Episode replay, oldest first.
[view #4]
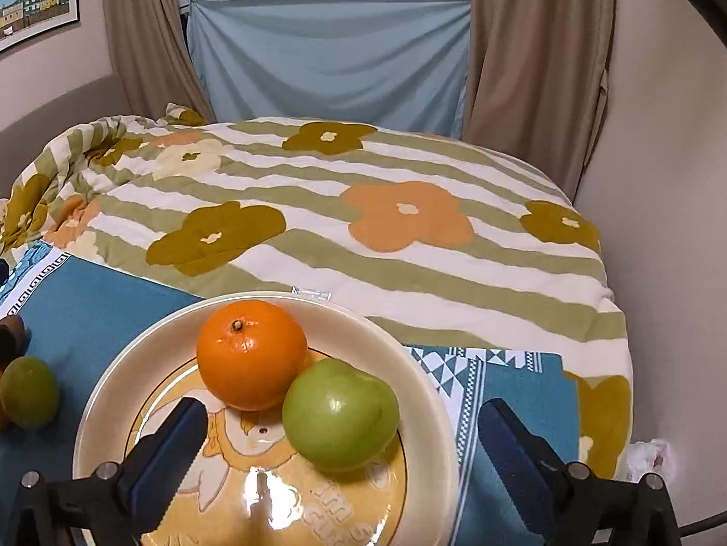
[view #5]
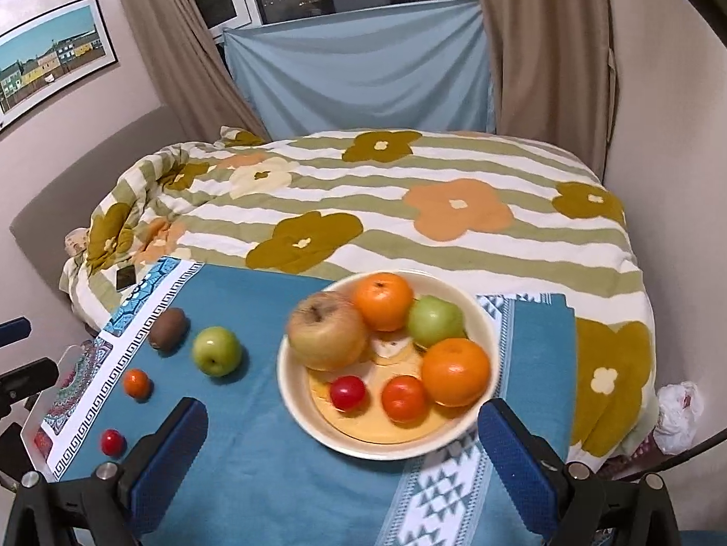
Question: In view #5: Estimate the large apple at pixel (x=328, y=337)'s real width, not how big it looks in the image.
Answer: ~6.8 centimetres

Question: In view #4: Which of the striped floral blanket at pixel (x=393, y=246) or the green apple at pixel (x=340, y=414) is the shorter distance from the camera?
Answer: the green apple

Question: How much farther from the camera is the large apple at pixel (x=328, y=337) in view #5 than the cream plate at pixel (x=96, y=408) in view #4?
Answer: 12.5 centimetres

